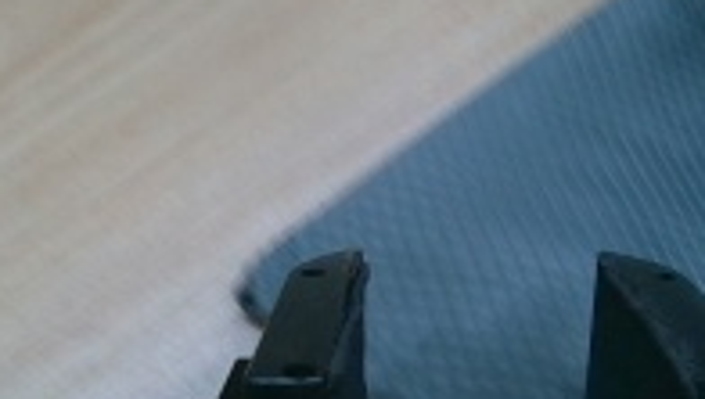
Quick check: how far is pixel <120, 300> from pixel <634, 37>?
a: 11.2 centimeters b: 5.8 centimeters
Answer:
a: 11.2 centimeters
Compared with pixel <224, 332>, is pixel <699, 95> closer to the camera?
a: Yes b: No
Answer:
b: No
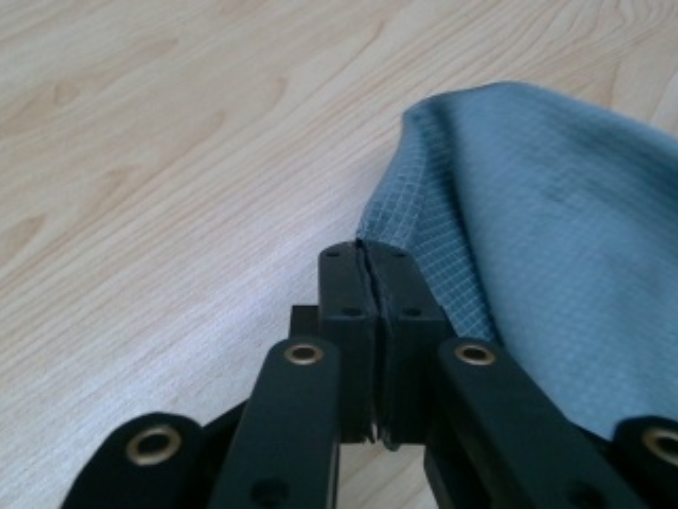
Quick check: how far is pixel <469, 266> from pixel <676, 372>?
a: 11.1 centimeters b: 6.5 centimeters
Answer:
b: 6.5 centimeters
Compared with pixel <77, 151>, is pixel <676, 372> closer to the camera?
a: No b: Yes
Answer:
b: Yes
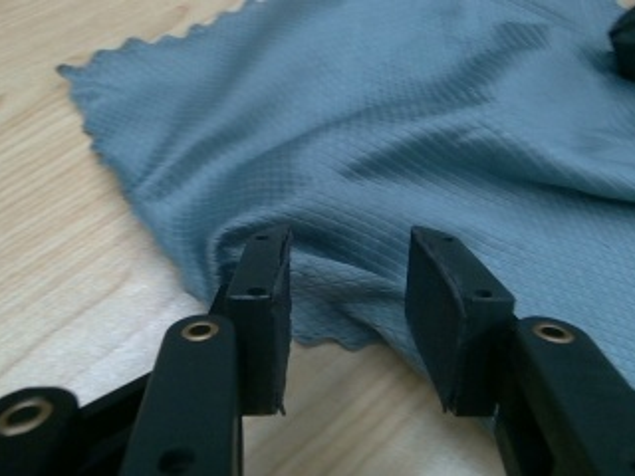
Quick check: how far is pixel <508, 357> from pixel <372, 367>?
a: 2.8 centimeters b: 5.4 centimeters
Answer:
b: 5.4 centimeters
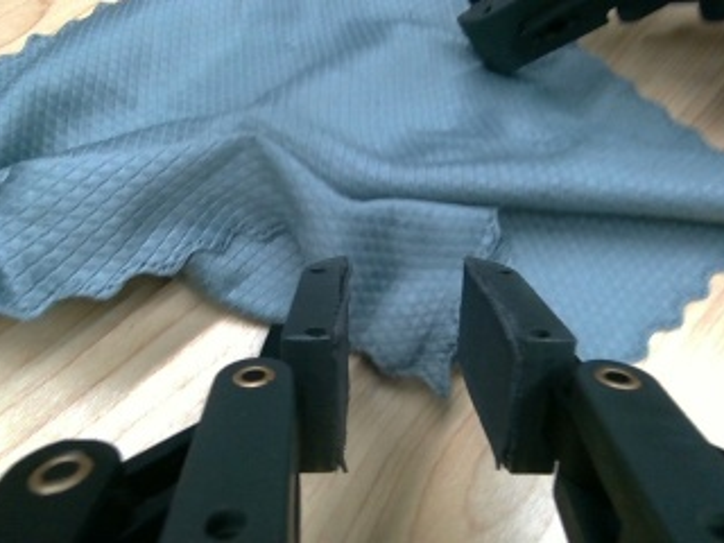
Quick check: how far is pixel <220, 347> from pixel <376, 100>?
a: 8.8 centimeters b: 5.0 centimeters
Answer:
a: 8.8 centimeters
